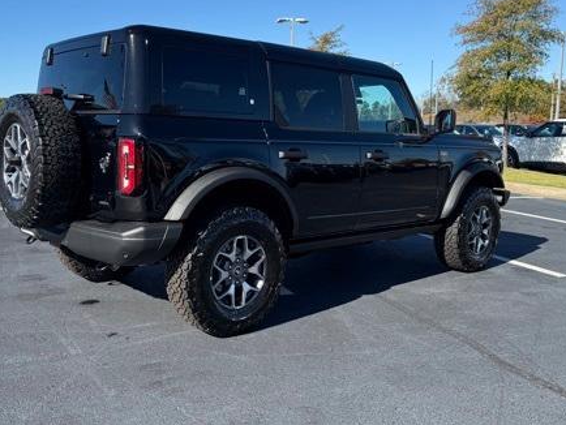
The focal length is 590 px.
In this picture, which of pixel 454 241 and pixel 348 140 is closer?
pixel 348 140

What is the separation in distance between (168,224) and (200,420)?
1221mm

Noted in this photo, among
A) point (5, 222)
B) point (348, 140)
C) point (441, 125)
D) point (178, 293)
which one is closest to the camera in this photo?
point (178, 293)

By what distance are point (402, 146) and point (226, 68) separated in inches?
75.3

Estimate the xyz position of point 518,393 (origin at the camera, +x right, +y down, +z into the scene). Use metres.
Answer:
(1.30, 1.00, 3.40)

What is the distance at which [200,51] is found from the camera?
3.97 meters

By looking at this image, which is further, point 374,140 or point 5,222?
point 5,222

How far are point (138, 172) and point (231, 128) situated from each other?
781 mm

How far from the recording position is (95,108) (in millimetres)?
3903

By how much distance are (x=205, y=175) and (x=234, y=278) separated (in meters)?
0.75

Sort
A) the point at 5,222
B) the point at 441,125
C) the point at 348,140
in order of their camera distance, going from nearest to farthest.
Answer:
the point at 348,140, the point at 441,125, the point at 5,222

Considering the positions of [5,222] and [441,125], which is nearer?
[441,125]

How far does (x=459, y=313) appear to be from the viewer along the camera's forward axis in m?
4.77

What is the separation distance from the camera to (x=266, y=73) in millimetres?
4332

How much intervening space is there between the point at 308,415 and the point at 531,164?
17536 millimetres

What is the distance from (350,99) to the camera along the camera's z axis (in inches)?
196

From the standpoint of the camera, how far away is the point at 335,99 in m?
4.85

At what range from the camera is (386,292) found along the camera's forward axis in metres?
5.30

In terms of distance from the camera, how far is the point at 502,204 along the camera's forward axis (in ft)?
21.4

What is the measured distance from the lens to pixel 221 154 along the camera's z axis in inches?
153

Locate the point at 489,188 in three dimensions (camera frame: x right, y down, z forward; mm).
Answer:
(2146, -255, 6326)

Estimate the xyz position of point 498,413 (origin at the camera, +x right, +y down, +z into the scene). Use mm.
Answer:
(1102, 1030, 3144)

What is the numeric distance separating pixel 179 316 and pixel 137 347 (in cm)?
58
